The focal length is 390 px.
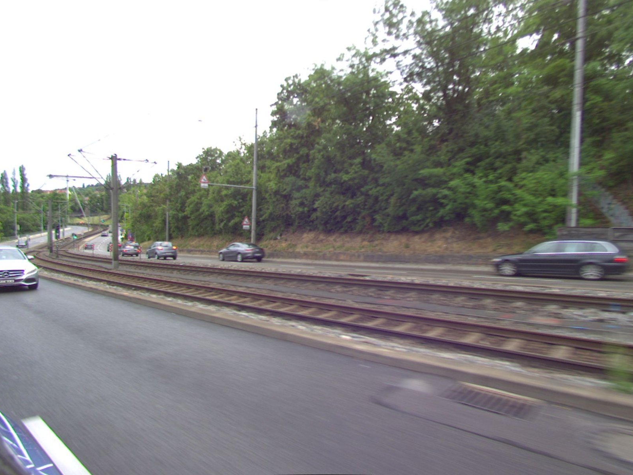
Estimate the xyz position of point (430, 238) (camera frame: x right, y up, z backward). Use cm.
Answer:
(640, -3, -2203)

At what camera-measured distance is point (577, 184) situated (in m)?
16.9

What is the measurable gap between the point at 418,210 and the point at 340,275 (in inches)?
382

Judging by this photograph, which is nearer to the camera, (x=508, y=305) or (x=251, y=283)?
(x=508, y=305)

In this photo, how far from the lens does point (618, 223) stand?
16.3 metres

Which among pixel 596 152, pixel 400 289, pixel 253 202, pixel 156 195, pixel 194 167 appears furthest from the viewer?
pixel 156 195

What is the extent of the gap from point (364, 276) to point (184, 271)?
9466 millimetres

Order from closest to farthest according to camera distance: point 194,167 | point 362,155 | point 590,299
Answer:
point 590,299, point 362,155, point 194,167

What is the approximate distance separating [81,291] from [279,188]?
835 inches

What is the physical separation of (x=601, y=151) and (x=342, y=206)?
1453cm

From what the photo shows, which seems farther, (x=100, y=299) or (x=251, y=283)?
(x=251, y=283)

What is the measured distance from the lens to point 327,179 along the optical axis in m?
26.9

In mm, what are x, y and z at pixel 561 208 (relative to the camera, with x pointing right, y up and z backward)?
(11192, 1275, -17716)

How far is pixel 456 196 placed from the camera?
20.3m

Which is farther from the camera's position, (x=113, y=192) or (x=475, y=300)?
(x=113, y=192)

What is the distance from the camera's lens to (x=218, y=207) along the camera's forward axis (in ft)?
133

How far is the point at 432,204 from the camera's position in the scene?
21651 mm

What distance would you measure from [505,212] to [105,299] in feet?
59.3

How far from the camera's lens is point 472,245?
65.0ft

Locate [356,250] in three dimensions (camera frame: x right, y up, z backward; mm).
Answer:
(2538, -793, -24685)

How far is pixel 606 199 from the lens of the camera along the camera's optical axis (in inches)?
702

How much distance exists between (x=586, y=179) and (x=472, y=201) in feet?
16.2

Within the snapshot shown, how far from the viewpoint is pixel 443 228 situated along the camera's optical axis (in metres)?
21.9
